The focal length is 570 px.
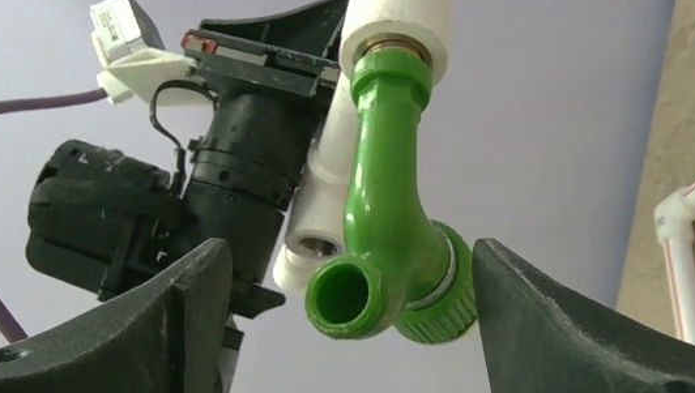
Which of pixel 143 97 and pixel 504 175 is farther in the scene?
pixel 504 175

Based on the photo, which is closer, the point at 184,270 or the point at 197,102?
the point at 184,270

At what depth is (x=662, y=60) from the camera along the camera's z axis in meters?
0.748

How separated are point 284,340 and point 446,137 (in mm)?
307

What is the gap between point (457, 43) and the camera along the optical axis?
2.345ft

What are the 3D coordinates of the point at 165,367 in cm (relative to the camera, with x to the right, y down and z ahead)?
(-3.2, 3.0, 9.9)

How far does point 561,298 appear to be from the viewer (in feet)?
0.333

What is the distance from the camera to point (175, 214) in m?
0.290

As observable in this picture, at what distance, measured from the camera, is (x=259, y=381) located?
0.628 m

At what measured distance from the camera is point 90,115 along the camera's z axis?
0.634 metres

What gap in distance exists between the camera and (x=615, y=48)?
0.743m

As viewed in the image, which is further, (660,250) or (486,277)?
(660,250)

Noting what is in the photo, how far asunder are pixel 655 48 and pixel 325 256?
2.102 ft

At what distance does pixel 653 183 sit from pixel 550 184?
0.116m

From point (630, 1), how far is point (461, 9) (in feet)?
0.781

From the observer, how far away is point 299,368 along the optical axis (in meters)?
0.636

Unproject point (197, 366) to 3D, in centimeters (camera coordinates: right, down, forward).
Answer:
(-3.1, 3.6, 11.9)

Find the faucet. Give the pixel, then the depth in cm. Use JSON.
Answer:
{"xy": [382, 225], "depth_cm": 15.4}
